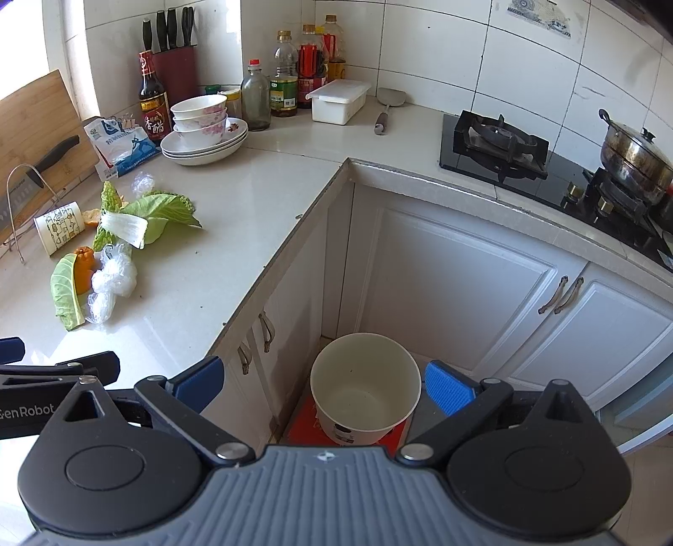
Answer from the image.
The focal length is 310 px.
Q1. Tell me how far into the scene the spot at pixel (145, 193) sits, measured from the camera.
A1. 427 millimeters

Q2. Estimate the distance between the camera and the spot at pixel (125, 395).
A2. 75 millimeters

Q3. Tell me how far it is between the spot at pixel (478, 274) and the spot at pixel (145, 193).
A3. 731 millimeters

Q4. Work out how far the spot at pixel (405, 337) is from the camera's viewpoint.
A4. 1003 millimeters

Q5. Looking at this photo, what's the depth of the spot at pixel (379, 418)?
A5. 811 millimeters

